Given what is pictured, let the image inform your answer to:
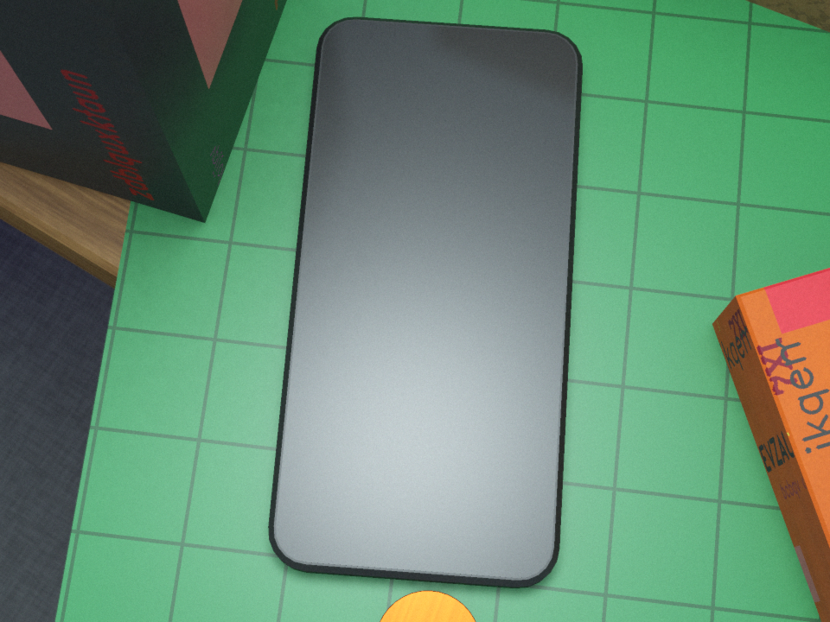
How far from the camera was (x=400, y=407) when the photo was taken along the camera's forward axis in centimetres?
34.2

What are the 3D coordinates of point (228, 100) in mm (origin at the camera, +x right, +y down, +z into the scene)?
(-46, -52, 349)

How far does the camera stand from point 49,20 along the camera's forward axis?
260mm

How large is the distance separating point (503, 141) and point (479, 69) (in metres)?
0.02

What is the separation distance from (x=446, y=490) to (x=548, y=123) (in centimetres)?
9.8

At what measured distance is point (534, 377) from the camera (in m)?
0.34

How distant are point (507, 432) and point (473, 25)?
10.9cm

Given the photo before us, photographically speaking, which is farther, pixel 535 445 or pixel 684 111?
pixel 684 111

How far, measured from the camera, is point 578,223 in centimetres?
36.3

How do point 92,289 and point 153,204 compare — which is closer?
point 153,204

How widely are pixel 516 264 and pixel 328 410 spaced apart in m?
0.06

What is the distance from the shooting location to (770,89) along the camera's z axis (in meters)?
0.37

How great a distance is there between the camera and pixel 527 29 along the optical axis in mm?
369

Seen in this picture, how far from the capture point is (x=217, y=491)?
345mm

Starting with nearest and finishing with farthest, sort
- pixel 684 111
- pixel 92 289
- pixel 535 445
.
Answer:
pixel 535 445 → pixel 684 111 → pixel 92 289

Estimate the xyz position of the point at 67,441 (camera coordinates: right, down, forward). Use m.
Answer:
(-0.263, 0.098, 1.064)

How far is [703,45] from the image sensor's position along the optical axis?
1.233 feet

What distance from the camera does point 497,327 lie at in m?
0.35

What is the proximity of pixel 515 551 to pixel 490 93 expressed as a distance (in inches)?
4.62

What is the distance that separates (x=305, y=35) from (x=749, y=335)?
14.2 centimetres

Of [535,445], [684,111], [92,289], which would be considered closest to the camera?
[535,445]

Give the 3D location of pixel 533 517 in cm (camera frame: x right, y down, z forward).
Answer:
(2.8, 4.9, 33.6)
